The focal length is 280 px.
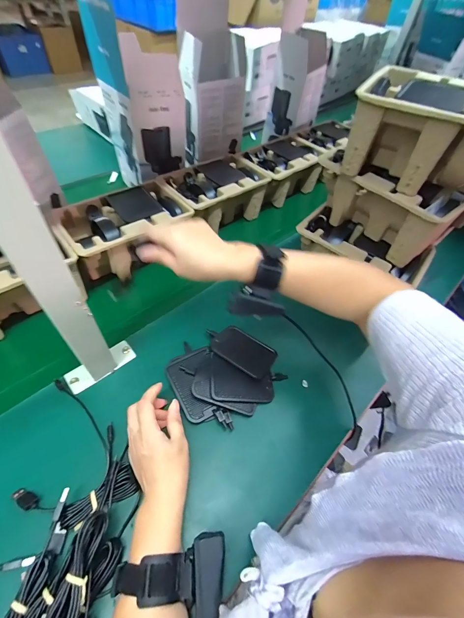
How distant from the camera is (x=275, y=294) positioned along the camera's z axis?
13.93 inches

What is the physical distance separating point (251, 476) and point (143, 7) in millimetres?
2424

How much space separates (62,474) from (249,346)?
310 mm

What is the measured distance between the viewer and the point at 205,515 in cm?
33.8

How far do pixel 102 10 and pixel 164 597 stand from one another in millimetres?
785

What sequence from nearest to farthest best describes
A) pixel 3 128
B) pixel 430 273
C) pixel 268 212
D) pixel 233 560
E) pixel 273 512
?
pixel 233 560 → pixel 273 512 → pixel 3 128 → pixel 430 273 → pixel 268 212

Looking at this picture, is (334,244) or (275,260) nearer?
(275,260)

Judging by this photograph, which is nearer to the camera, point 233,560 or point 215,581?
point 215,581

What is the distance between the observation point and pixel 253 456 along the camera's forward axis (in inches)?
15.35

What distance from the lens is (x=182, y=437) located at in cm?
34.4

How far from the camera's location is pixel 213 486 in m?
0.361

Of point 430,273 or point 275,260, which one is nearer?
point 275,260

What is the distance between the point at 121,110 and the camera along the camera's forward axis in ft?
1.909

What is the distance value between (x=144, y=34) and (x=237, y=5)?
57.0 centimetres

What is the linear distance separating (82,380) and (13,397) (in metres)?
0.157

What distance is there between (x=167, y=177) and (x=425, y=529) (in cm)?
65.4

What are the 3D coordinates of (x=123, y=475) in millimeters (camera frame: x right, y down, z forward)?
(-132, 203, 343)

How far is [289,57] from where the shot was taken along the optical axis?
2.591ft

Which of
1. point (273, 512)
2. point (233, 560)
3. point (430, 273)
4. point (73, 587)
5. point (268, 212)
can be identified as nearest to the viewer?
point (73, 587)

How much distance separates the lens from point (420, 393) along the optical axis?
23.7 centimetres

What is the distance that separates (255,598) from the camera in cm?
23.7

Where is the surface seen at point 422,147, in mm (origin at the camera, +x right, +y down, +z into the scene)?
(245, -208, 364)

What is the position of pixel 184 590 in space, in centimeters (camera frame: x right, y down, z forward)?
(-4.5, 26.8, 26.8)
